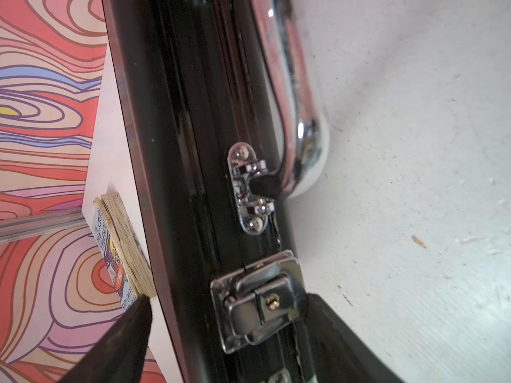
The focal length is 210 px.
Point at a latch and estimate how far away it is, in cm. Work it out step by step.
Location: (258, 296)
Opposite edges: (216, 318), (303, 284)
Apparent span = sqrt((303 - 216)^2 + (318 - 284)^2) = 93 px
Actual span: about 3.7 cm
Distance from the camera = focal length * actual span / apparent span = 210 * 3.7 / 93 = 8.4 cm
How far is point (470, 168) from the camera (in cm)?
12.6
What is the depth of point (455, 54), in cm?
12.4
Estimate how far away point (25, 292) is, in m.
0.441
